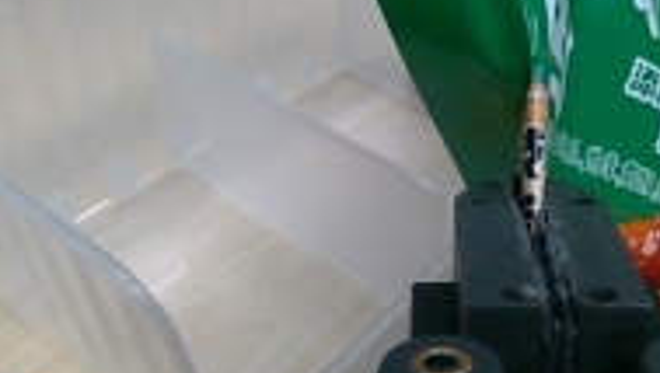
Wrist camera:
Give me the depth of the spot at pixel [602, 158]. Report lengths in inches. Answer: 4.9 inches
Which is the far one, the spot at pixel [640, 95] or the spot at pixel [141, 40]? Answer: the spot at pixel [141, 40]
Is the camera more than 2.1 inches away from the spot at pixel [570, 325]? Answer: yes
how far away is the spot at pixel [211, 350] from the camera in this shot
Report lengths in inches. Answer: 9.9 inches
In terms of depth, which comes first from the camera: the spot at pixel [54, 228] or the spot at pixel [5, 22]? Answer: the spot at pixel [54, 228]
